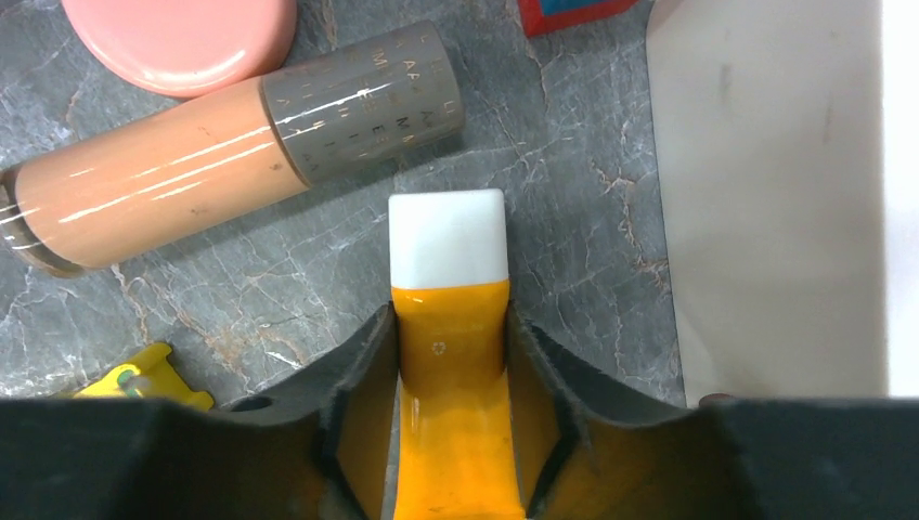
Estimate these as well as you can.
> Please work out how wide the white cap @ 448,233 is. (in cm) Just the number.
3.2
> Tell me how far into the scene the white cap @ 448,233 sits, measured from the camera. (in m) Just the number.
0.129
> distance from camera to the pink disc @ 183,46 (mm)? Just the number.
118
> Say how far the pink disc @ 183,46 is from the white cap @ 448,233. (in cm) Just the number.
8.3
